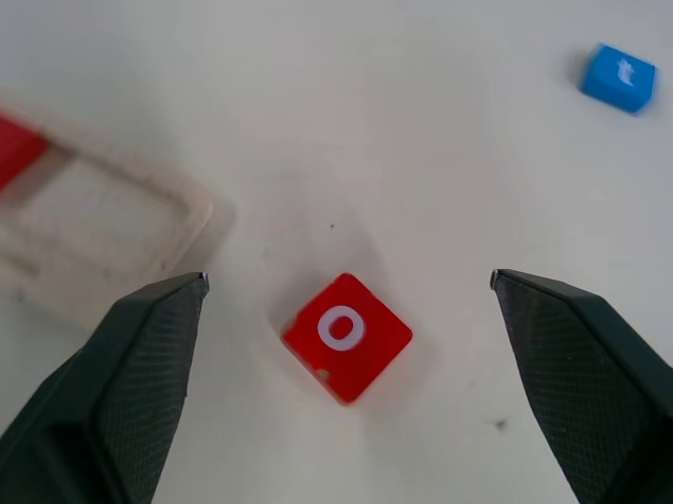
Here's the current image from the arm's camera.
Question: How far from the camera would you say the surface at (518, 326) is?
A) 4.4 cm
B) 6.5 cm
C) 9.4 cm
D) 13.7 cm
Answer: C

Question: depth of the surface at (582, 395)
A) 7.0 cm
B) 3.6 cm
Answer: A

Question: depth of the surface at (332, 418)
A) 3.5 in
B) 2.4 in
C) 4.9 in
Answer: C

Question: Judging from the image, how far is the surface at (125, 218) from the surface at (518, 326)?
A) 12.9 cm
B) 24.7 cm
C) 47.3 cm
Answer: A

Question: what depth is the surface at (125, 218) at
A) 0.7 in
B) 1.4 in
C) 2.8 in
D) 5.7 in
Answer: D

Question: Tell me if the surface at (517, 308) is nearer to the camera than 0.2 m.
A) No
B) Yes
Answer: B

